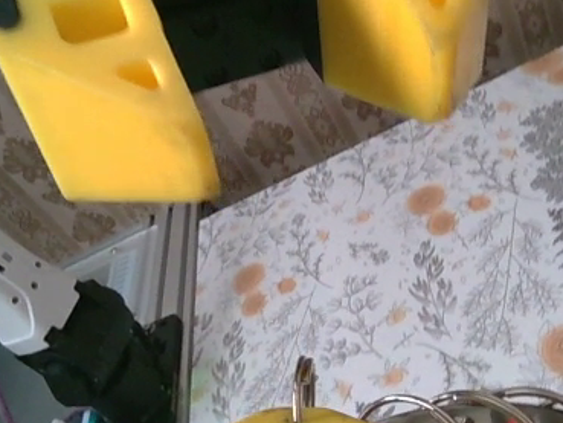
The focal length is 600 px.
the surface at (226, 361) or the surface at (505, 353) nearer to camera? the surface at (505, 353)
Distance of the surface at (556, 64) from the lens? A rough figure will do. about 25 in
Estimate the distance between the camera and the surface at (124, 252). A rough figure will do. about 32 in
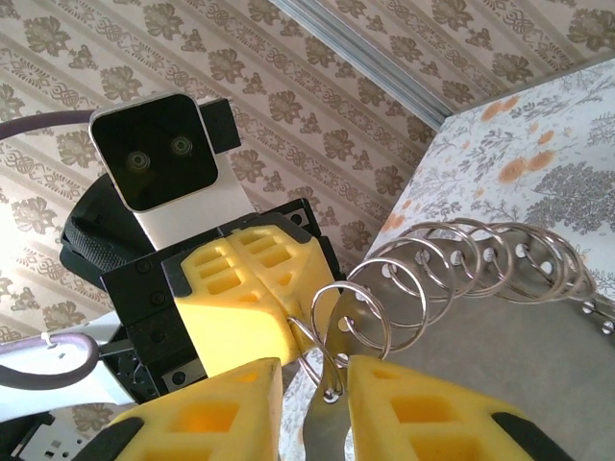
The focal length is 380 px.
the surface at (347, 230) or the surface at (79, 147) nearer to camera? the surface at (79, 147)
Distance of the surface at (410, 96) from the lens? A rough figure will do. about 31 in
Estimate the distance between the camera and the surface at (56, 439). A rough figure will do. about 16 in
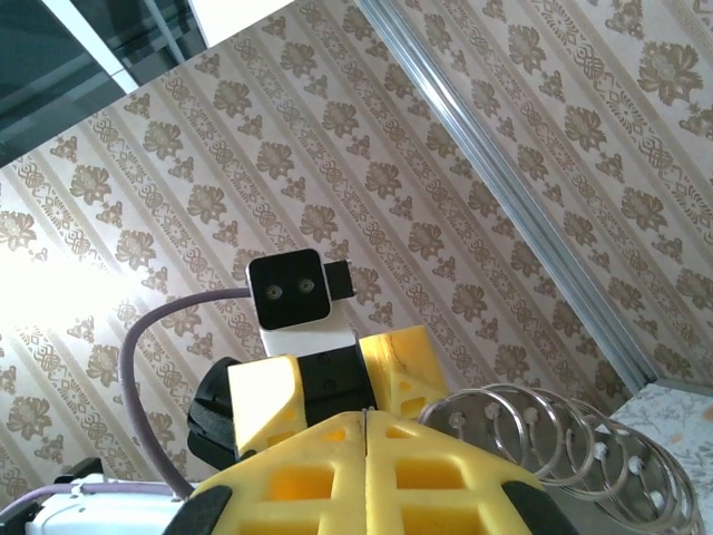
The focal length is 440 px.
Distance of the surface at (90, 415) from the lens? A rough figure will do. about 28 in
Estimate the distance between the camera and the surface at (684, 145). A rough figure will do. about 19 in
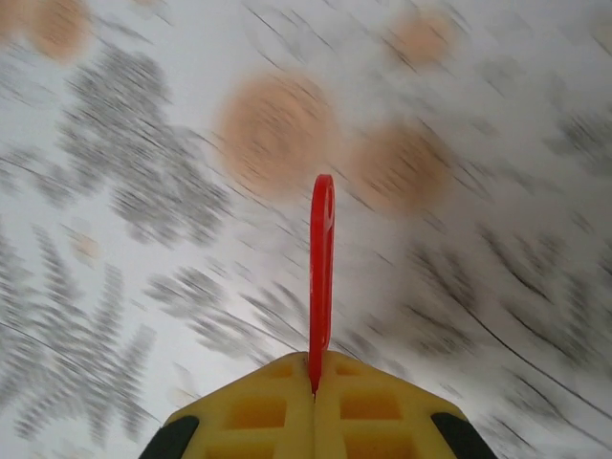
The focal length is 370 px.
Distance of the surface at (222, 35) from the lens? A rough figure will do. about 5 in
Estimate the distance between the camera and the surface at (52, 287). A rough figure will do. about 6 in
